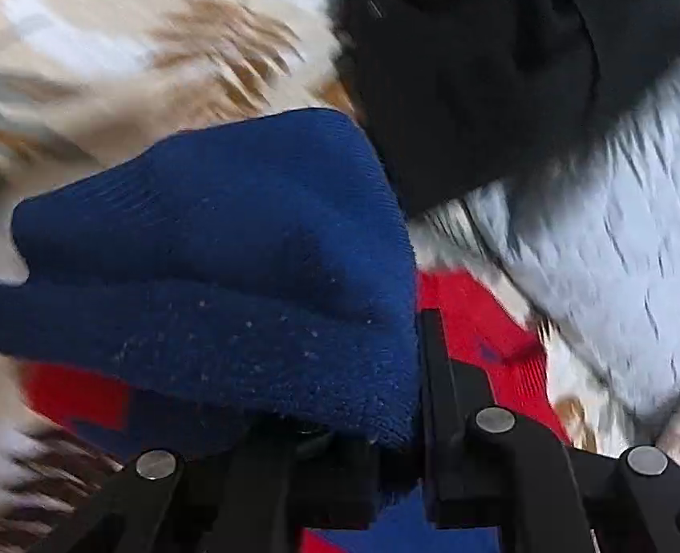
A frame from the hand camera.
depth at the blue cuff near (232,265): 9.8 centimeters
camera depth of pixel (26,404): 17.2 centimeters
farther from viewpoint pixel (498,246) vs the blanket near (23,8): Pixel (498,246)
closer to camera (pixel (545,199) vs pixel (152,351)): Pixel (152,351)
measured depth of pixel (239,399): 7.9 centimeters
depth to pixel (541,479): 6.3 centimeters
